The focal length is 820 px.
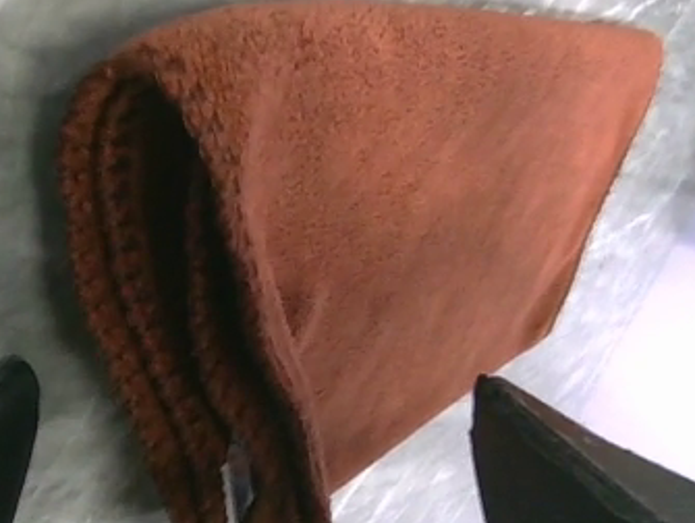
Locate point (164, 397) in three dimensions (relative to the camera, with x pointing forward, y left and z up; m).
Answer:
(0.146, 0.034, -0.025)

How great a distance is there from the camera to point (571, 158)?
0.320 meters

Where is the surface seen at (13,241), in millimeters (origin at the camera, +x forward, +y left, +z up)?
(130, 55, 3)

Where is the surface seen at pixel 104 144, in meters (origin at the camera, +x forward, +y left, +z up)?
(0.125, 0.038, 0.018)

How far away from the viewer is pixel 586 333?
58.9 cm

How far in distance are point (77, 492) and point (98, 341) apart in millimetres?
54

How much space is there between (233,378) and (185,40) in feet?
0.188

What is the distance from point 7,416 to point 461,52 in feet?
0.446

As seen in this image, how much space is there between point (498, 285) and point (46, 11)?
9.32 inches

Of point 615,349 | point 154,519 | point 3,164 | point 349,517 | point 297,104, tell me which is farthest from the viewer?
point 615,349

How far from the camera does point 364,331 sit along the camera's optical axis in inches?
9.35

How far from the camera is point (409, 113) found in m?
0.196

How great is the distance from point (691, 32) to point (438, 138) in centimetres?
27.6

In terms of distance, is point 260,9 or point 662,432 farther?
point 662,432

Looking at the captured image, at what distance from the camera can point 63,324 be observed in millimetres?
149

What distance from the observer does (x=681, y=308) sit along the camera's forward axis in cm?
76.2

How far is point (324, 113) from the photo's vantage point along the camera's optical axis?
0.165m

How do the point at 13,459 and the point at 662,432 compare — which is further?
the point at 662,432

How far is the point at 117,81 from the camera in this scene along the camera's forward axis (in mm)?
122

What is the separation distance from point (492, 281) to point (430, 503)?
0.184 m

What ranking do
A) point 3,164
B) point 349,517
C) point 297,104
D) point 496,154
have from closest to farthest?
point 3,164 → point 297,104 → point 496,154 → point 349,517

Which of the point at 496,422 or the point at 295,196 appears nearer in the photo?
the point at 496,422

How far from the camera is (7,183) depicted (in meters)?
0.124
